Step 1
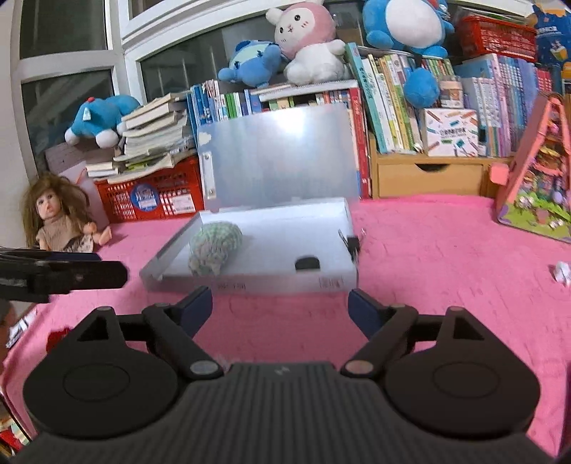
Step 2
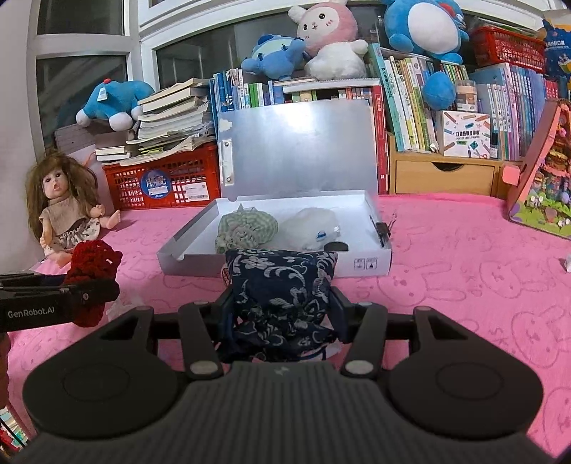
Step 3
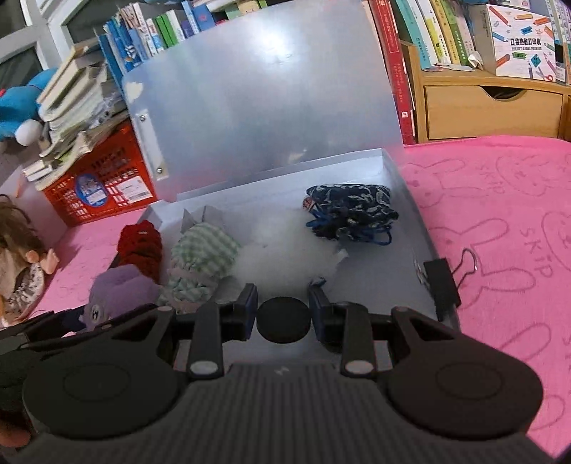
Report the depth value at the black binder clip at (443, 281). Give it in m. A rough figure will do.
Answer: 0.13
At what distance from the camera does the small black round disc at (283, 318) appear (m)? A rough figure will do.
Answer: 0.17
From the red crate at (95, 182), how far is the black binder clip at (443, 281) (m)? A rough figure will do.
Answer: 0.52
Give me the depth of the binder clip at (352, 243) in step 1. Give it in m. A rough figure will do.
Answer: 0.33
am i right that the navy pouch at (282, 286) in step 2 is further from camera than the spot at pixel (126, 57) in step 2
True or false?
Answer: false
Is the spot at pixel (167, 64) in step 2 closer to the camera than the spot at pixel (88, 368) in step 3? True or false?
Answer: false
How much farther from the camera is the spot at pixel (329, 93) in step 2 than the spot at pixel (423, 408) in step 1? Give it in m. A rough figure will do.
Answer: 0.47
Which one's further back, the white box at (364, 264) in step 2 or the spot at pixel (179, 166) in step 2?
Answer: spot at pixel (179, 166) in step 2
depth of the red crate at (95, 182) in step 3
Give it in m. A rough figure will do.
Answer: 0.40
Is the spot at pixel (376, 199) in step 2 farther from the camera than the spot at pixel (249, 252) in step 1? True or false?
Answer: true
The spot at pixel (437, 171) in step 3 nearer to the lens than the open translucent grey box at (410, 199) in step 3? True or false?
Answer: false
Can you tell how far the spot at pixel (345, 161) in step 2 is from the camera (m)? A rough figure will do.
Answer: 0.50
